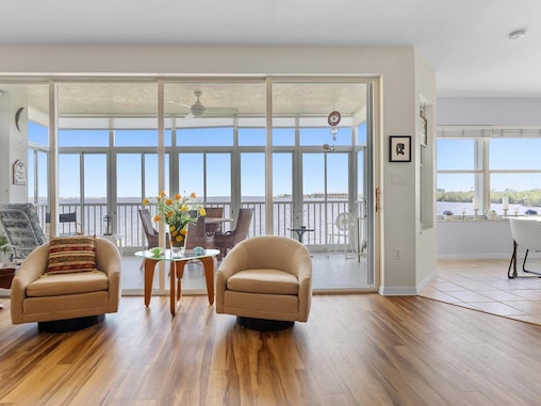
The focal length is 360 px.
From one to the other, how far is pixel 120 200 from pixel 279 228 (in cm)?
194

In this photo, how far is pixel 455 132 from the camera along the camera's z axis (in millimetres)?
6497

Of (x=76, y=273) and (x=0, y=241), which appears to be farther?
(x=0, y=241)

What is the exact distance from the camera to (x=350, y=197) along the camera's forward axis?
449 centimetres

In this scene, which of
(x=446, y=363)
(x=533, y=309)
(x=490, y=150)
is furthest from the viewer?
(x=490, y=150)

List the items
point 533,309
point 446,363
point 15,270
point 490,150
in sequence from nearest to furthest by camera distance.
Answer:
point 446,363, point 15,270, point 533,309, point 490,150

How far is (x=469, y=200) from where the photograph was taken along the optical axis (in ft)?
21.9

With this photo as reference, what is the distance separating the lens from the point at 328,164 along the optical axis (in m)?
4.40

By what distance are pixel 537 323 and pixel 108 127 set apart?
4784 millimetres

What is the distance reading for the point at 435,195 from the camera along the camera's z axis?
5.04 metres

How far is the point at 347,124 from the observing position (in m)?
4.39

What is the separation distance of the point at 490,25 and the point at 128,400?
448cm

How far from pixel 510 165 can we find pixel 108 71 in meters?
6.73

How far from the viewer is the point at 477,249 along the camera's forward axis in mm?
6566

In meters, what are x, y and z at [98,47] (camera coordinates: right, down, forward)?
(-1.94, -1.76, 3.91)

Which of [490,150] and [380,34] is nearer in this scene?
[380,34]

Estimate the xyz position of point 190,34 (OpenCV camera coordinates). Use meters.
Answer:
(-0.85, -1.78, 3.73)

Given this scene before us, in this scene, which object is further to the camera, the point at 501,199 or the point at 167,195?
the point at 501,199

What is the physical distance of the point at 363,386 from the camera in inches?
87.2

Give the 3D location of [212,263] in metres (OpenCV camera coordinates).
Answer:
(-0.61, 0.63, 3.71)

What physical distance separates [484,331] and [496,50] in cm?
322

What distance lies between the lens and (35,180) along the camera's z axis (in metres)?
4.06

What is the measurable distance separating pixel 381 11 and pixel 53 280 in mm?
3775
